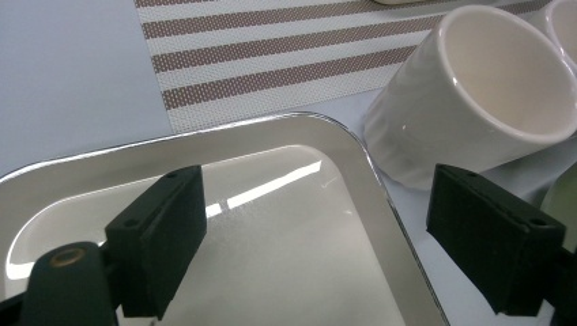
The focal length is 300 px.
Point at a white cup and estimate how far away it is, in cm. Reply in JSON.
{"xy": [474, 106], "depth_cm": 9.9}
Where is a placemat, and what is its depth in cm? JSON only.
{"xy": [255, 57], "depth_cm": 17.0}
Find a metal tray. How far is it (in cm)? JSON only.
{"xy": [305, 261], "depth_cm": 13.1}
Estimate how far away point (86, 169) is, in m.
0.107
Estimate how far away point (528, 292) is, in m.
0.066
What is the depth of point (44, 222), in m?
0.109
